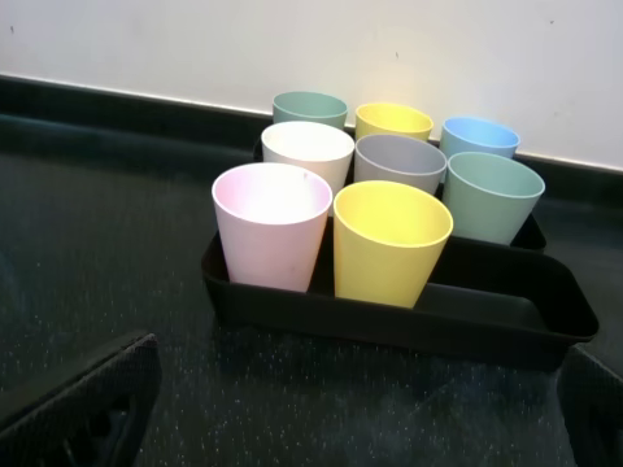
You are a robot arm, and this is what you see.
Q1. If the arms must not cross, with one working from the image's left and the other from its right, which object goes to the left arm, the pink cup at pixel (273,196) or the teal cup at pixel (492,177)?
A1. the pink cup

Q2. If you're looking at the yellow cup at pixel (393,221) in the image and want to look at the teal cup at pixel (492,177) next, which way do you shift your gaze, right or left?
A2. right

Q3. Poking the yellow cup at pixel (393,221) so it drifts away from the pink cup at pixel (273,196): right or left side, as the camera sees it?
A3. left

